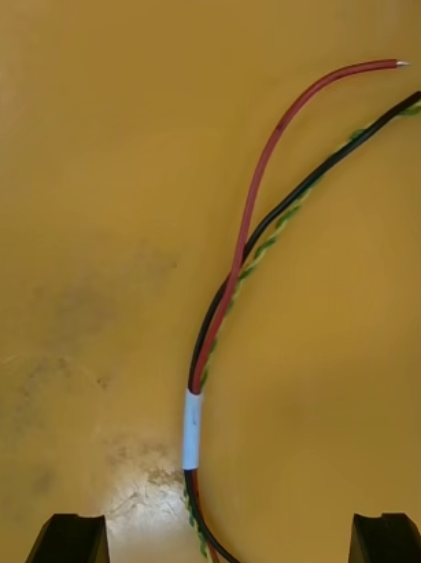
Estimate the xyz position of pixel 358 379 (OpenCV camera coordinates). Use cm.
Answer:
(4.0, 2.6, 14.4)

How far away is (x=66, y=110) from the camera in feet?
0.405

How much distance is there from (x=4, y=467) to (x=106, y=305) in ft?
0.197

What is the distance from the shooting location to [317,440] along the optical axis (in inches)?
5.93

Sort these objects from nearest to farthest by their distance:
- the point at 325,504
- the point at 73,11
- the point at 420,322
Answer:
1. the point at 73,11
2. the point at 420,322
3. the point at 325,504

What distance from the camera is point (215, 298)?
13.6 centimetres

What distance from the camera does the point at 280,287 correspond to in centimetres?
13.6

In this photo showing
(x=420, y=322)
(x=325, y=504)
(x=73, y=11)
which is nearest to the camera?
(x=73, y=11)

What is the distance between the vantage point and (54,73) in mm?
121

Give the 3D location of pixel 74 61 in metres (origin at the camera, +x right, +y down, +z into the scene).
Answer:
(-0.030, -0.049, 0.120)

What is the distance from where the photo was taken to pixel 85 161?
5.01 inches

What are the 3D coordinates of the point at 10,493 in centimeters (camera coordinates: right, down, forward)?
(-5.8, 6.2, 16.1)

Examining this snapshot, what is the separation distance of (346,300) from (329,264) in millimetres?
11

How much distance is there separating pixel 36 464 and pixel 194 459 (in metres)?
0.046

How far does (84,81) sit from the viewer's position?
12.1 centimetres

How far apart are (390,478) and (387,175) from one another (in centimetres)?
8.7

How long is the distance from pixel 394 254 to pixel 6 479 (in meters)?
0.125

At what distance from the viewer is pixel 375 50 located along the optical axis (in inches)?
4.58

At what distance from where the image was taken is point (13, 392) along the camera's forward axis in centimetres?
14.9

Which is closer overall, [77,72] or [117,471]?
[77,72]

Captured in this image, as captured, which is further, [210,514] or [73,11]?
[210,514]

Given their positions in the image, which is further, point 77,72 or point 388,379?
point 388,379
